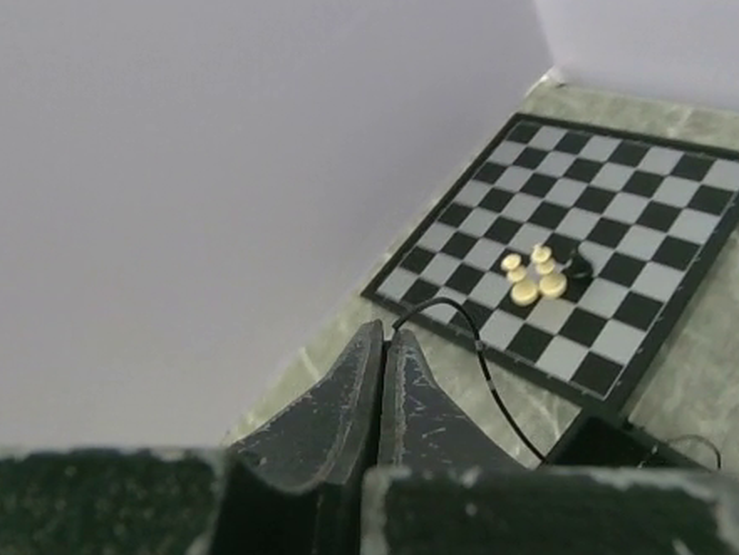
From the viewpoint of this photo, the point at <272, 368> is 74 cm away.
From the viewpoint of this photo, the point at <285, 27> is 62 cm away.
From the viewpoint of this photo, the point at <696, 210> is 61 cm away.
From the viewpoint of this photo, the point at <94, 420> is 63 cm away.
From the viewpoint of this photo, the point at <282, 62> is 63 cm away.
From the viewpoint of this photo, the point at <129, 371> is 64 cm away.
